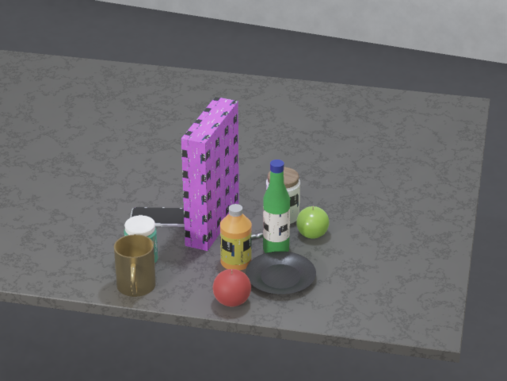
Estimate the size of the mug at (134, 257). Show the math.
True size ~ 13.5 cm
Edge pixels: (133, 234), (136, 296)
Apparent size = sqrt((136 - 133)**2 + (296 - 234)**2) = 62 px
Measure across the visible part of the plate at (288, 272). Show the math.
True size ~ 15.4 cm
Edge pixels: (245, 272), (315, 272)
Apparent size = 315 - 245 = 70 px
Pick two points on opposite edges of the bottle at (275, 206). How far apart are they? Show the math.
True size ~ 5.8 cm
Edge pixels: (263, 206), (289, 206)
Apparent size = 289 - 263 = 26 px
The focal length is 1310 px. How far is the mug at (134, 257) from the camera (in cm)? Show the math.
Depth = focal length * true size / apparent size = 1310 * 13.5 / 62 = 285.2 cm
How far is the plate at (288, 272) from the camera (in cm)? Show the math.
Depth = focal length * true size / apparent size = 1310 * 15.4 / 70 = 288.2 cm
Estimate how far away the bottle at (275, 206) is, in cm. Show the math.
Depth = focal length * true size / apparent size = 1310 * 5.8 / 26 = 292.2 cm
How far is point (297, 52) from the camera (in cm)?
524.9
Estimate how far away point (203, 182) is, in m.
2.88
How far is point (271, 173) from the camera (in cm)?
286.6
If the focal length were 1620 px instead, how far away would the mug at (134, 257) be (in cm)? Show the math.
Depth = focal length * true size / apparent size = 1620 * 13.5 / 62 = 352.7 cm
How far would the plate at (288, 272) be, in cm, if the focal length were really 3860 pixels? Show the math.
Depth = focal length * true size / apparent size = 3860 * 15.4 / 70 = 849.2 cm
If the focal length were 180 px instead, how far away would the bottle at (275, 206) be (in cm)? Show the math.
Depth = focal length * true size / apparent size = 180 * 5.8 / 26 = 40.2 cm
